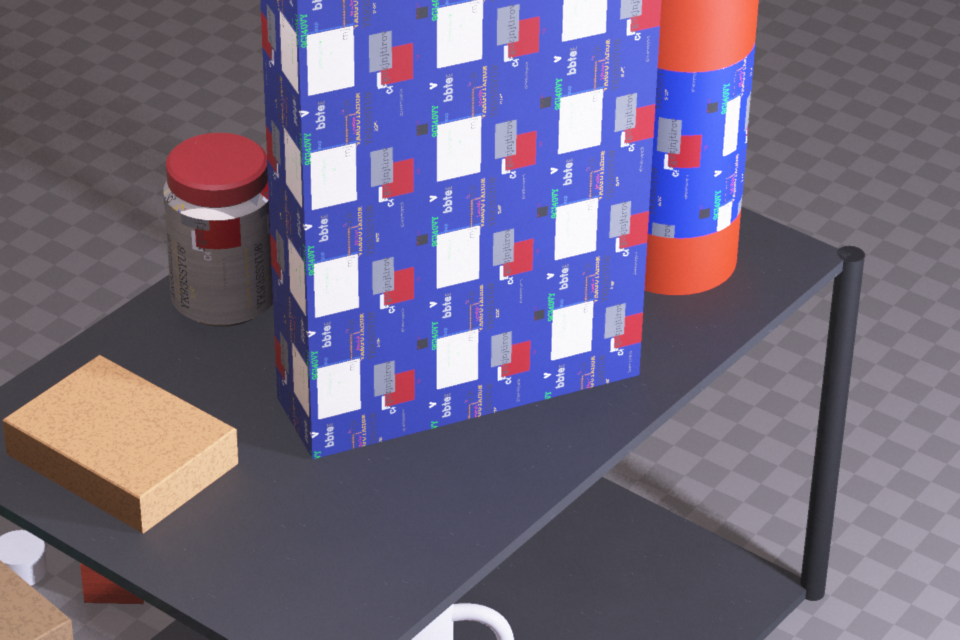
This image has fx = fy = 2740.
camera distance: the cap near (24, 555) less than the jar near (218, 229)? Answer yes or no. no
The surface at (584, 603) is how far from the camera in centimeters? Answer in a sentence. The camera's distance to the surface at (584, 603) comes out to 175 cm.
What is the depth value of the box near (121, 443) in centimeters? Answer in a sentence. The box near (121, 443) sits 142 cm from the camera.
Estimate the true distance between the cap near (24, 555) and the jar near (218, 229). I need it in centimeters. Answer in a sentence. From the cap near (24, 555) to the jar near (218, 229) it is 36 cm.
